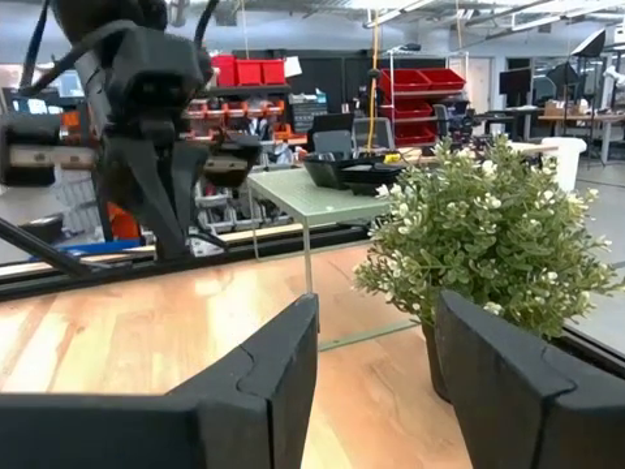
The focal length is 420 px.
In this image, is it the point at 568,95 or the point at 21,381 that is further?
the point at 568,95

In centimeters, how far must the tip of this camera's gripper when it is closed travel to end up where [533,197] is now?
22.5

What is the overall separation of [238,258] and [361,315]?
30.7 centimetres

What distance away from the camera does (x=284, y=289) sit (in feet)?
2.05

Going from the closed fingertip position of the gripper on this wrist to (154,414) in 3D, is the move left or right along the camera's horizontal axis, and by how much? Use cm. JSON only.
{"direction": "left", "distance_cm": 2.9}

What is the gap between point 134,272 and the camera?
28.01 inches

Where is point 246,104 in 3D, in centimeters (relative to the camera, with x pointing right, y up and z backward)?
(-33.3, 65.9, -217.9)

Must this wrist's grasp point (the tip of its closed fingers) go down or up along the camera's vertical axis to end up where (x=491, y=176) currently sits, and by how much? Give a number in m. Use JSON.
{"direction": "up", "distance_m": 0.060}

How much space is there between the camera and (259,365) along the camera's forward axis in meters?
0.07

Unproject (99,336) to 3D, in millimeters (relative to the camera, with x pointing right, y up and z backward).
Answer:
(-261, -126, -529)

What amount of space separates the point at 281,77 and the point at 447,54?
3289 millimetres

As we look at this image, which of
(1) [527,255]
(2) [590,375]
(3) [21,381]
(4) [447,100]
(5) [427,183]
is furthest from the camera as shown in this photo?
(4) [447,100]

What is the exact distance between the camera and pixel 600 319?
203.1cm

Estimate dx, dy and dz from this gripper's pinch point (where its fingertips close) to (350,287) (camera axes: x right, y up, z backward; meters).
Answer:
(0.041, -0.058, -0.511)

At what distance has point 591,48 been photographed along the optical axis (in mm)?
4416

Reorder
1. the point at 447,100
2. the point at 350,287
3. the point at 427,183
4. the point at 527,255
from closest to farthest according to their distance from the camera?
the point at 527,255
the point at 427,183
the point at 350,287
the point at 447,100

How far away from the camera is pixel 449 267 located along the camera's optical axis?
284mm

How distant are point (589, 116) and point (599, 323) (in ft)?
11.85

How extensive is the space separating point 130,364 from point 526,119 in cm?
503.7

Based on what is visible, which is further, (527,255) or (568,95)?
(568,95)

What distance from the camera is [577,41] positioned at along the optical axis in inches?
183.52

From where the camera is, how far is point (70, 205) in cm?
264.8

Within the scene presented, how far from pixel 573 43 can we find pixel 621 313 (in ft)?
12.88

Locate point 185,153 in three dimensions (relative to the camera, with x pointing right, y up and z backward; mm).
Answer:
(-95, 61, -323)

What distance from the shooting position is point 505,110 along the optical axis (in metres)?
4.52

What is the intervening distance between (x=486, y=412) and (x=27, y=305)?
72.7cm

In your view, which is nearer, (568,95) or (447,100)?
(447,100)
